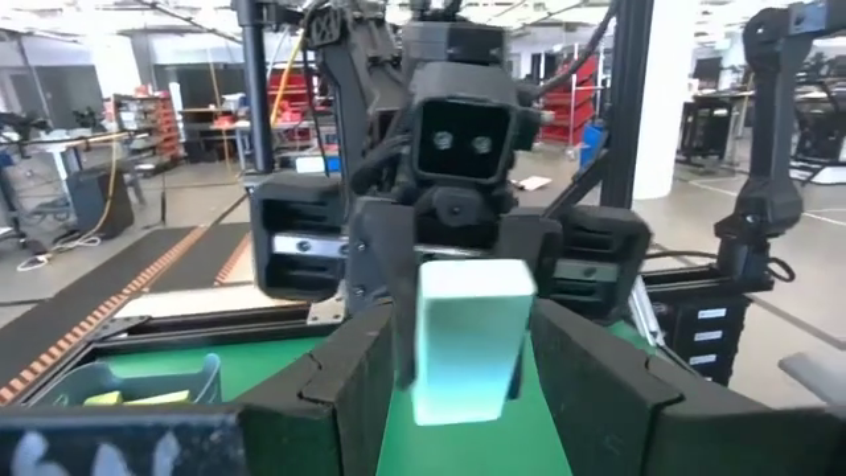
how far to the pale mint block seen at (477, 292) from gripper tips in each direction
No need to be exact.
Right: 3 millimetres, up: 5 millimetres, forward: 2 millimetres.
